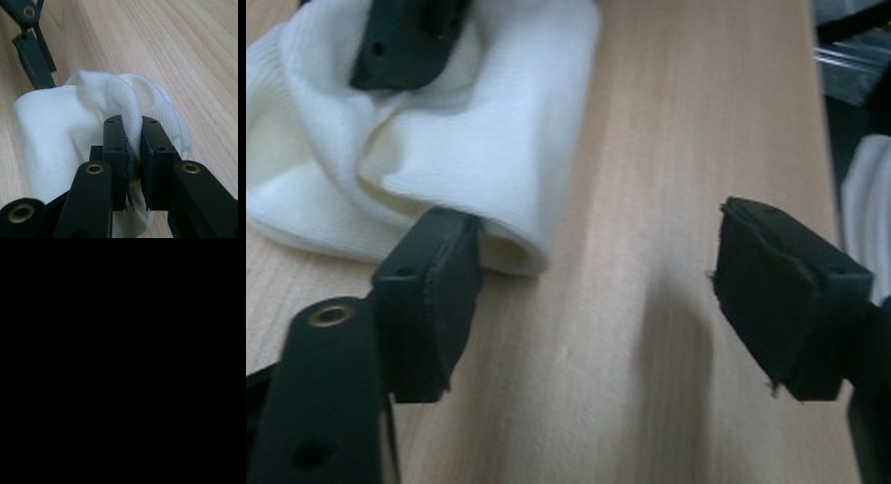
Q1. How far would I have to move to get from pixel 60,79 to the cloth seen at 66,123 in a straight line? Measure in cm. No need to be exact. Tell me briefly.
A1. Estimated: 6 centimeters.

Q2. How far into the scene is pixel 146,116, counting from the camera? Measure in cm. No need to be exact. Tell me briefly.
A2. Estimated at 10 centimeters.

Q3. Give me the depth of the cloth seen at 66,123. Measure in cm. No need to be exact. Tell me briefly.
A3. The depth is 9 centimeters.

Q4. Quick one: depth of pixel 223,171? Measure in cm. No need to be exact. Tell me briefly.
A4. Approximately 13 centimeters.

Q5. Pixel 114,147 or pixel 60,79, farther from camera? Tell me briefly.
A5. It would be pixel 60,79.

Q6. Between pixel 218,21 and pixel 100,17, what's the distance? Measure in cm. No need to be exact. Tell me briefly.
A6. Roughly 9 centimeters.

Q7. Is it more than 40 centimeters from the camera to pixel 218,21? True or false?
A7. false

